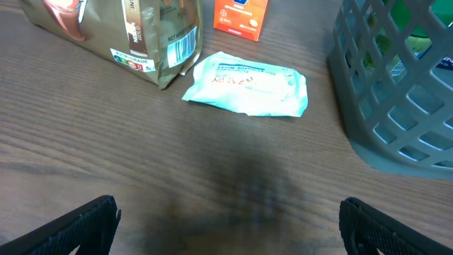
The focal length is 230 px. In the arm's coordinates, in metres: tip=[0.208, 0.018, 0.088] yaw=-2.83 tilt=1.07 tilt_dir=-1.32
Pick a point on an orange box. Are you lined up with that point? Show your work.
Orange box: pixel (238, 13)
Going straight down, the gripper lands at: (212, 245)
Offset right in the image ≈ 0.021 m
Offset up in the image ≈ 0.270 m
Image right, in the arm's axes = (cos(yaw), sin(yaw)) = (cos(-2.83), sin(-2.83)) = (-0.952, -0.307)
Image up, in the arm's axes = (-sin(yaw), cos(yaw)) = (0.307, -0.952)
Move = offset right × image right + offset up × image up = 0.021 × (-0.952, -0.307) + 0.270 × (0.307, -0.952) = (0.063, -0.263) m
Target = tip + move = (0.208, 0.018) + (0.063, -0.263) = (0.271, -0.245) m
Distance to move = √(0.063² + (-0.263)²) = 0.270 m
Lined up (within 0.02 m)? 0.270 ≥ 0.02, so no
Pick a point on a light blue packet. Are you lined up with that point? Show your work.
Light blue packet: pixel (255, 88)
Going straight down, the gripper lands at: (212, 245)
Offset right in the image ≈ 0.037 m
Offset up in the image ≈ 0.140 m
Image right, in the arm's axes = (cos(yaw), sin(yaw)) = (cos(-2.83), sin(-2.83)) = (-0.952, -0.307)
Image up, in the arm's axes = (-sin(yaw), cos(yaw)) = (0.307, -0.952)
Move = offset right × image right + offset up × image up = 0.037 × (-0.952, -0.307) + 0.140 × (0.307, -0.952) = (0.008, -0.145) m
Target = tip + move = (0.208, 0.018) + (0.008, -0.145) = (0.216, -0.127) m
Distance to move = √(0.008² + (-0.145)²) = 0.145 m
Lined up (within 0.02 m)? 0.145 ≥ 0.02, so no
